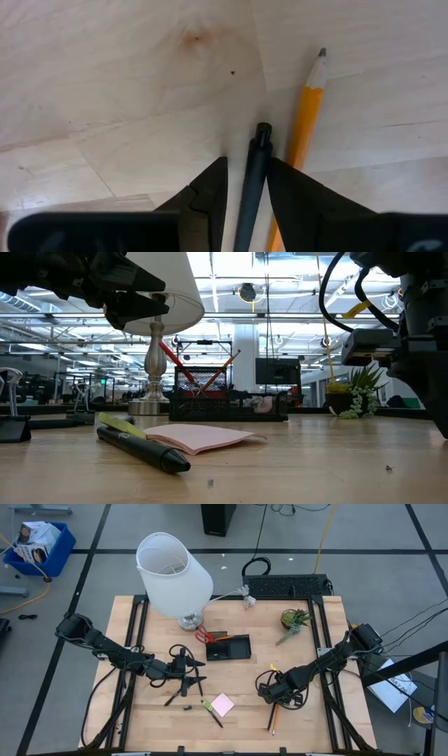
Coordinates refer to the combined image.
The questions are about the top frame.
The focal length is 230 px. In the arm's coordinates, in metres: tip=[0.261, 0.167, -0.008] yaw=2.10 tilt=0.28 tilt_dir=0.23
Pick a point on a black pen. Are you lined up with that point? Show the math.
Black pen: at (251, 189)
Going straight down, the gripper lands at: (246, 165)
Gap right in the image ≈ 0.003 m
Gap up in the image ≈ -0.007 m
Image right, in the arm's axes = (cos(yaw), sin(yaw)) = (cos(2.10), sin(2.10)) = (-0.505, 0.863)
Image up, in the arm's axes = (-sin(yaw), cos(yaw)) = (-0.863, -0.505)
Move = gap right · image right + gap up · image up = 0.003 · (-0.505, 0.863) + (-0.007) · (-0.863, -0.505) = (0.005, 0.006) m
Goal = tip + move = (0.261, 0.167) + (0.005, 0.006) = (0.266, 0.173) m
Distance to move = √(0.005² + 0.006²) = 0.008 m
Lined up (within 0.02 m)? 0.008 < 0.02, so yes
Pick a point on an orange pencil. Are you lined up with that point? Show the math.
Orange pencil: at (302, 126)
Going straight down, the gripper lands at: (246, 165)
Gap right in the image ≈ 0.021 m
Gap up in the image ≈ 0.027 m
Image right, in the arm's axes = (cos(yaw), sin(yaw)) = (cos(2.10), sin(2.10)) = (-0.505, 0.863)
Image up, in the arm's axes = (-sin(yaw), cos(yaw)) = (-0.863, -0.505)
Move = gap right · image right + gap up · image up = 0.021 · (-0.505, 0.863) + 0.027 · (-0.863, -0.505) = (-0.034, 0.004) m
Goal = tip + move = (0.261, 0.167) + (-0.034, 0.004) = (0.227, 0.171) m
Distance to move = √((-0.034)² + 0.004²) = 0.034 m
Lined up (within 0.02 m)? 0.034 ≥ 0.02, so no
